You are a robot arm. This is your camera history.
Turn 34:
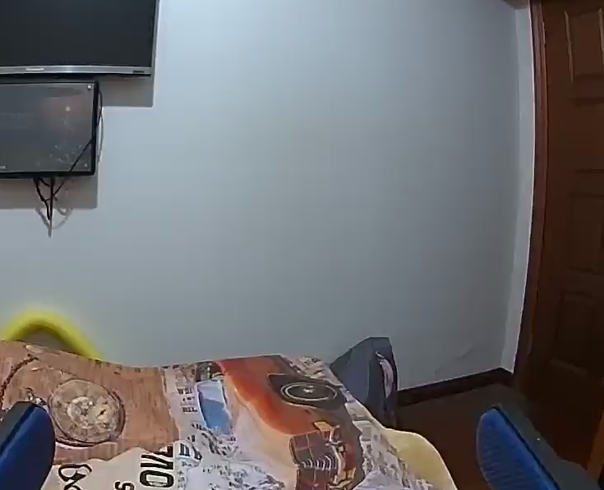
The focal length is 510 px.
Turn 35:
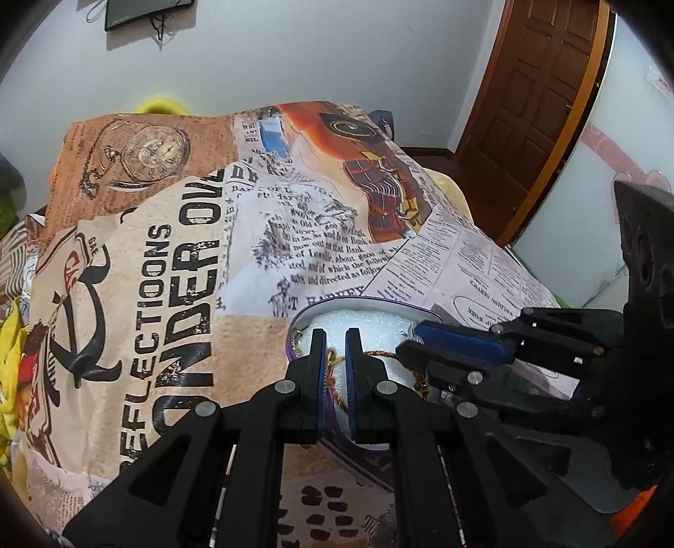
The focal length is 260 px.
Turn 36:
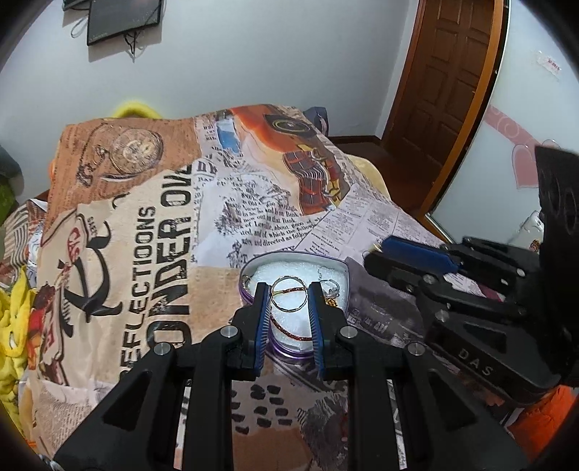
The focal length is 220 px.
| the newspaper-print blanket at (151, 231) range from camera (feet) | 0.7 |
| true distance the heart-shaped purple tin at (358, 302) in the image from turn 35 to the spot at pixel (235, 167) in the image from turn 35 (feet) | 0.7 |
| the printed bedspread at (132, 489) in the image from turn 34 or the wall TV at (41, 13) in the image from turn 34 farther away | wall TV |
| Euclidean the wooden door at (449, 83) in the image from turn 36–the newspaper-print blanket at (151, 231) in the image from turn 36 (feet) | 6.6 |
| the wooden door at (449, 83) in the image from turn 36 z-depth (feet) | 3.6 |
